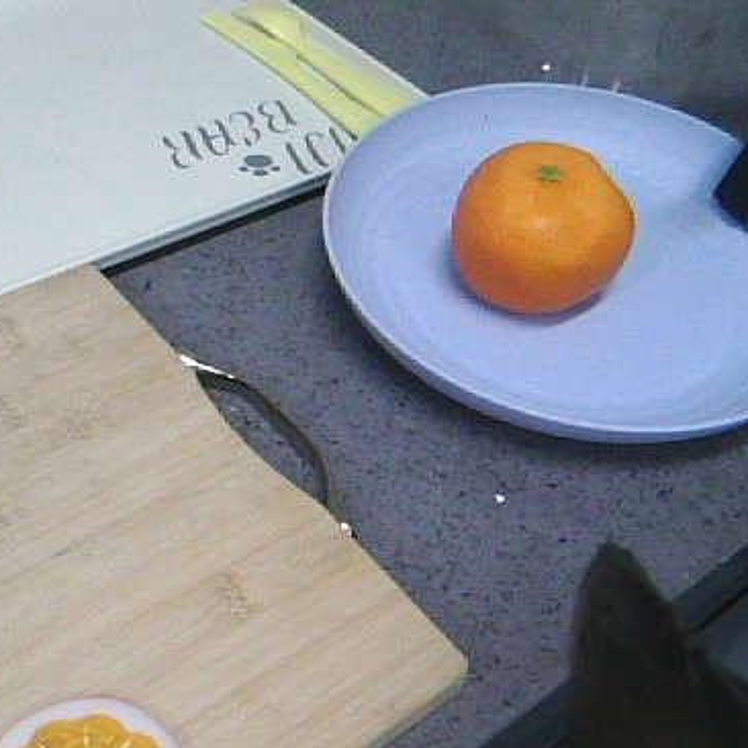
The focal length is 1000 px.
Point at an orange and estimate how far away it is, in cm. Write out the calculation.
Location: (542, 229)
Endpoints: (478, 167), (599, 288)
Span in pixels = √((599 − 478)² + (288 − 167)²) = 171 px
True span ≈ 7.4 cm
Depth = focal length × true span / span in pixels = 1000 × 7.4 / 171 = 43.3 cm
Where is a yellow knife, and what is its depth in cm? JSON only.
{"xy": [248, 35], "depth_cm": 59.8}
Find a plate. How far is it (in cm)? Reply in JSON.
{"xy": [720, 321], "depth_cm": 45.3}
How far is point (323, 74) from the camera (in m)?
0.57
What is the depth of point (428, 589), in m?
0.35
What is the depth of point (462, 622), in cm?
34.2
